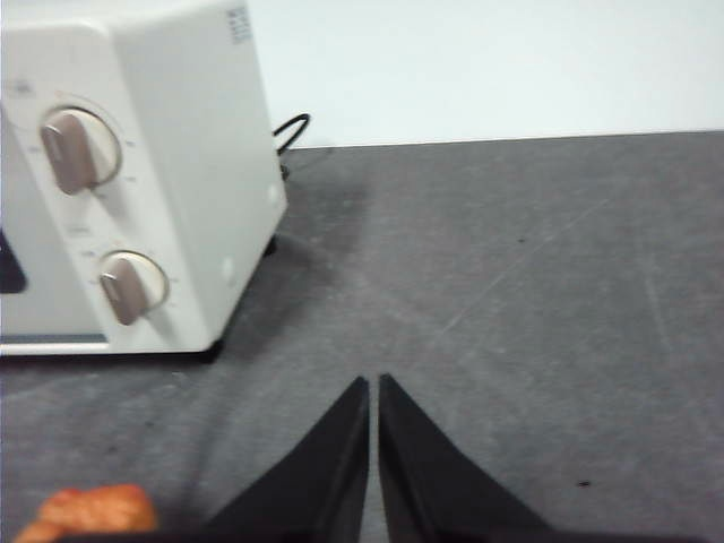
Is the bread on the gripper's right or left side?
left
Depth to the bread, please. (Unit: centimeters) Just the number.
20.7
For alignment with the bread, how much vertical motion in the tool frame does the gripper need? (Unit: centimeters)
9.6 down
